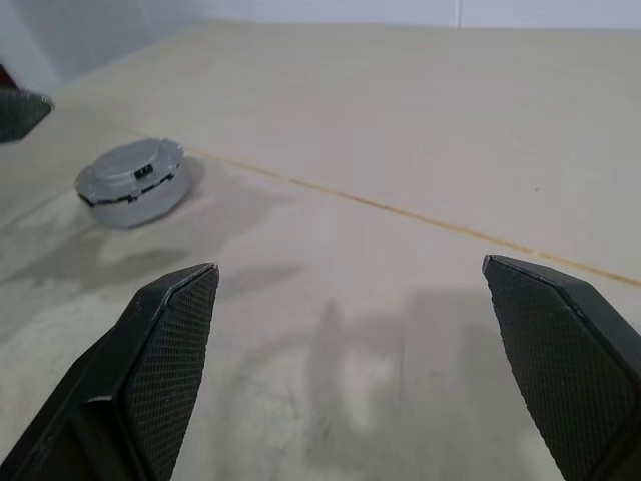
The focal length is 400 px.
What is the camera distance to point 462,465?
0.526 feet

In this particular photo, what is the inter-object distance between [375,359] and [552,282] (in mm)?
138

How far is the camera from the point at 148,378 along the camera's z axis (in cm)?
6.4

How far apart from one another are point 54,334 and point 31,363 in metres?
0.021

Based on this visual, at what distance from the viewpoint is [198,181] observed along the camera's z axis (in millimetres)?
361

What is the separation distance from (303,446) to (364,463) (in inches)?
1.12

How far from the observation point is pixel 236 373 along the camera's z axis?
212mm

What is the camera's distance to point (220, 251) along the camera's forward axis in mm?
286

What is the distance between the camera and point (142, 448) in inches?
2.43

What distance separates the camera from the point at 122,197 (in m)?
0.299

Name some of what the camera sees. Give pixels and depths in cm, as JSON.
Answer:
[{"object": "squat round grey casing", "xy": [133, 180], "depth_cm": 30.8}]

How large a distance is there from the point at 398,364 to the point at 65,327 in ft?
0.703

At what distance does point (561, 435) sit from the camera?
71 millimetres

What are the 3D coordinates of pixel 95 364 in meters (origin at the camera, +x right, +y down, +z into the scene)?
(-0.035, 0.019, 0.062)

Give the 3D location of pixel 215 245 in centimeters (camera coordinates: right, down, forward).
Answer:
(-7.4, 0.3, 29.3)

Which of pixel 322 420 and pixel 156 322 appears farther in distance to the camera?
pixel 322 420

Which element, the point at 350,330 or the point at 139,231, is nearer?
the point at 350,330
